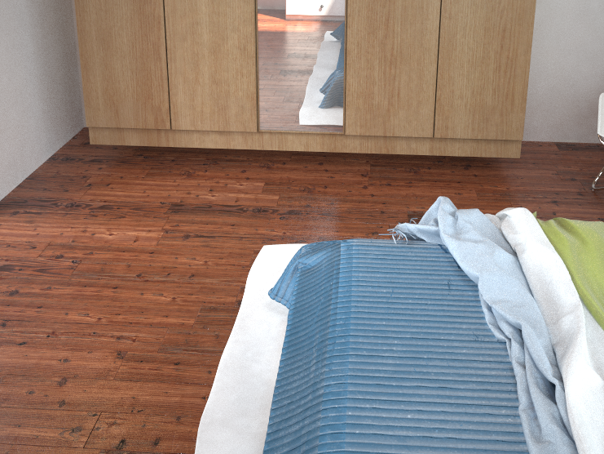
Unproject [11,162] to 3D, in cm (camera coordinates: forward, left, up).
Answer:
(346, 139, 31)

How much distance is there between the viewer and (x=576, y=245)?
7.22ft

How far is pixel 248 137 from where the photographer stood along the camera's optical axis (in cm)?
362

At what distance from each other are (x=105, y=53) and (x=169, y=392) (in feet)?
6.13

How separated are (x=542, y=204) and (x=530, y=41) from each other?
0.77m

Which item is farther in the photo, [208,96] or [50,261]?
[208,96]

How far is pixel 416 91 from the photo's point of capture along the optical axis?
11.1ft

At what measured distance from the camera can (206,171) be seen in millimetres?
3702

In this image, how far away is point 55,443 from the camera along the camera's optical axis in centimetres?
209

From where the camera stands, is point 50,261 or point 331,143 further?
point 331,143

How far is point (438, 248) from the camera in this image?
7.80 feet

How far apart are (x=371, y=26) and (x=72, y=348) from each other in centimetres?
188

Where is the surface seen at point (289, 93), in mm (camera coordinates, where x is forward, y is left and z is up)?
(3464, 62, 651)

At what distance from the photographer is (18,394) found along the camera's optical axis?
7.41 feet

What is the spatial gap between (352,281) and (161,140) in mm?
1805

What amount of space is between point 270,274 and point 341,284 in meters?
0.63

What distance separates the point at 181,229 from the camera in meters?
3.15

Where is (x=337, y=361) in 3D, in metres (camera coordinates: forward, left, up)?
(1.89, -0.09, -0.33)

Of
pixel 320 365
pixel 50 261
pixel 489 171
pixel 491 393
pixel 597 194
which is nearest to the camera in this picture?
pixel 491 393

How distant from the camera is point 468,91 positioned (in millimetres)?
3358

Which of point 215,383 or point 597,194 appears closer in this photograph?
point 215,383

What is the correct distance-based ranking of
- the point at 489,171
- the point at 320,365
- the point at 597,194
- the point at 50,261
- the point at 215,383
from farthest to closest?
the point at 489,171, the point at 597,194, the point at 50,261, the point at 215,383, the point at 320,365

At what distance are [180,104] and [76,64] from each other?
0.95 meters
